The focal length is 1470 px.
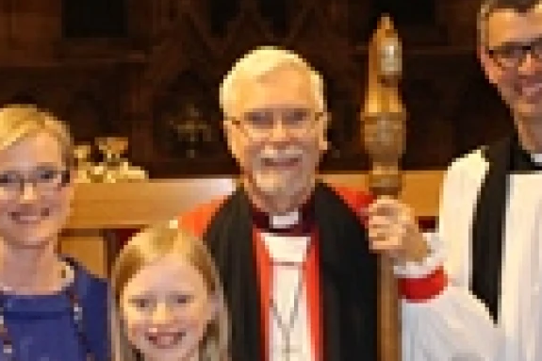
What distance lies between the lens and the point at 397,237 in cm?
243

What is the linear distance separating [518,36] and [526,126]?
25cm

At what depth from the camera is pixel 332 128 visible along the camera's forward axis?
55.0 ft

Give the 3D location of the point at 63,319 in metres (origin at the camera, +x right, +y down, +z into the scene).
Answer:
(-0.36, 0.24, 2.53)

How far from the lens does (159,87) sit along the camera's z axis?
55.2 ft

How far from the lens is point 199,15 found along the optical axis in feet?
56.5

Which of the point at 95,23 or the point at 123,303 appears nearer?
the point at 123,303

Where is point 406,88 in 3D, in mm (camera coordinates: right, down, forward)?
(1628, -1107, 17651)

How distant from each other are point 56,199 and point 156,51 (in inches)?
573

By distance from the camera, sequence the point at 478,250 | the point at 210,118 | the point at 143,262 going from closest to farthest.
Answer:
the point at 143,262
the point at 478,250
the point at 210,118

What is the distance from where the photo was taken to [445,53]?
17.3 metres

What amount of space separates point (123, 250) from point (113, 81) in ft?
50.5

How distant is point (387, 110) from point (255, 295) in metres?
0.43

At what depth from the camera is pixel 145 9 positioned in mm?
18297

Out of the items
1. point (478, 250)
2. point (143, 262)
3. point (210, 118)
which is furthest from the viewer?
point (210, 118)

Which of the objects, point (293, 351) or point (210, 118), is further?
point (210, 118)

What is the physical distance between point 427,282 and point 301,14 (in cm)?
1470

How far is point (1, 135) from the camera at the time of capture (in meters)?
2.46

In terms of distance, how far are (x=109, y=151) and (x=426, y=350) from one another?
15.9ft

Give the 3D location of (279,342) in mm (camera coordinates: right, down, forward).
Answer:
(15, 294, 2655)

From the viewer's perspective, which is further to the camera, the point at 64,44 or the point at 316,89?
the point at 64,44

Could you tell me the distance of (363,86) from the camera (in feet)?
57.5

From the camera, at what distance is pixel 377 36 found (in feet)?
8.08
